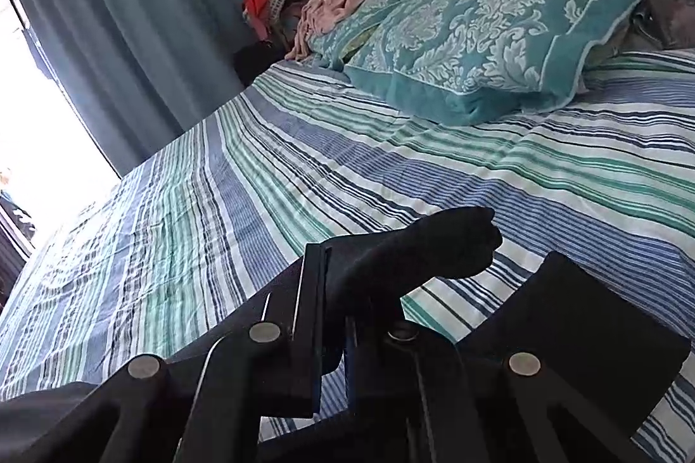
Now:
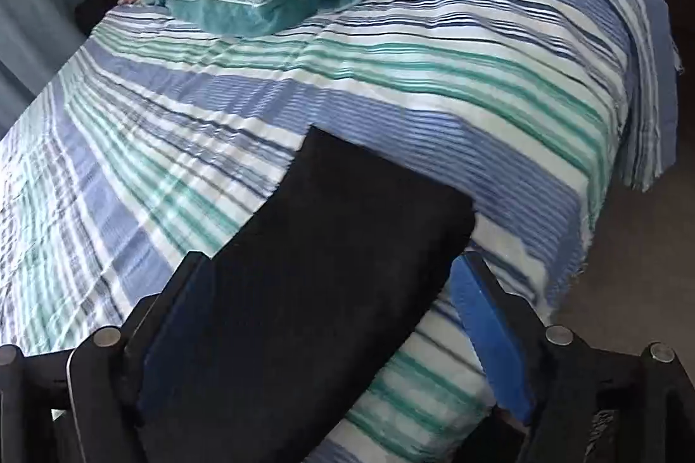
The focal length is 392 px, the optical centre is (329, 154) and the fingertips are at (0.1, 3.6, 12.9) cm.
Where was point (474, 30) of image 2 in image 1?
[686, 155]
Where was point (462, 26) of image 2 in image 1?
[675, 150]
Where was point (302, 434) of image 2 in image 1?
out of view
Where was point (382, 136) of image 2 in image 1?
[602, 258]
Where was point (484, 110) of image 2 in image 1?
out of view
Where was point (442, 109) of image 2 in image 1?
[662, 238]
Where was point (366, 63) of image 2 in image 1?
[581, 176]
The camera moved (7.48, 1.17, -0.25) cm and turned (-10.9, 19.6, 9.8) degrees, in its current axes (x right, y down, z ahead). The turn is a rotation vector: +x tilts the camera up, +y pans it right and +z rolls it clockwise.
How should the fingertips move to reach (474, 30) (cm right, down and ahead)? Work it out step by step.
Same point in image 1: (686, 155)
Lens distortion: too large to triangulate
Estimated depth ≈ 29.4 cm
Right of the camera ≈ 11.9 cm
Down from the camera ≈ -10.2 cm
Offset = (right, down, depth) - fingertips = (11.9, -10.2, 29.4) - (0.1, 3.6, 12.9) = (11.8, -13.8, 16.5) cm
Would the fingertips close on that exact spot? no
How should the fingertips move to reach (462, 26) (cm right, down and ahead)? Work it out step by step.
Same point in image 1: (675, 150)
Lens distortion: too large to triangulate
Estimated depth ≈ 30.4 cm
Right of the camera ≈ 11.2 cm
Down from the camera ≈ -10.8 cm
Offset = (right, down, depth) - fingertips = (11.2, -10.8, 30.4) - (0.1, 3.6, 12.9) = (11.1, -14.4, 17.5) cm
Would the fingertips close on that exact spot? no
